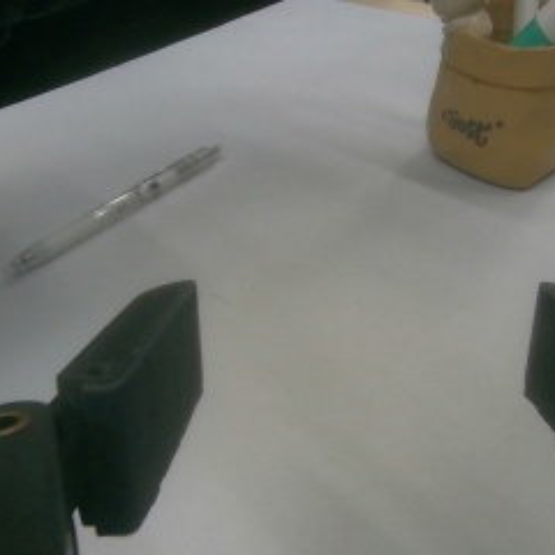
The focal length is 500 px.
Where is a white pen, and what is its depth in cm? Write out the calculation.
Location: (195, 163)
Endpoints: (5, 273), (219, 149)
Size in pixels = √((219 - 5)² + (273 - 149)²) = 247 px
Actual size ≈ 14.6 cm
Depth = focal length · actual size / size in pixels = 500 · 14.6 / 247 = 29.6 cm
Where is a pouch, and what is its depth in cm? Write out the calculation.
Location: (512, 93)
Endpoints: (494, 184), (523, 48)
Size in pixels = √((523 - 494)² + (184 - 48)²) = 139 px
Actual size ≈ 7.1 cm
Depth = focal length · actual size / size in pixels = 500 · 7.1 / 139 = 25.5 cm
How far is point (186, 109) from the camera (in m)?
0.397
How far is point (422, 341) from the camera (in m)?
0.208
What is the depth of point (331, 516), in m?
0.161
